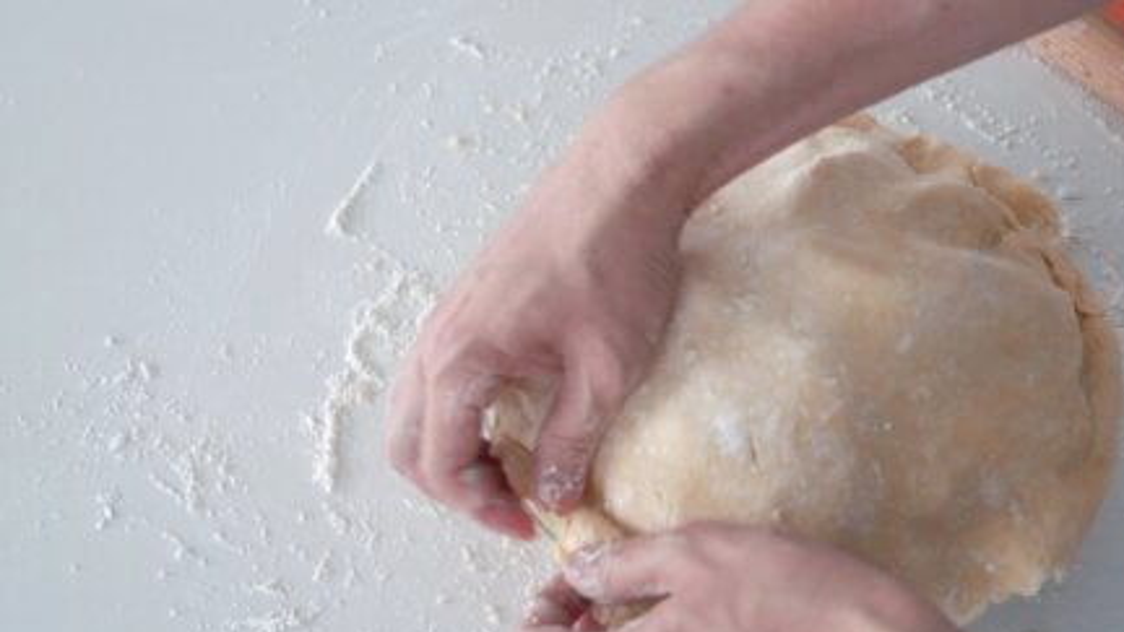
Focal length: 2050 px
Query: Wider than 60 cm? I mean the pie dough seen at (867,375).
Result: no
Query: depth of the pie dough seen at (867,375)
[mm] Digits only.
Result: 807
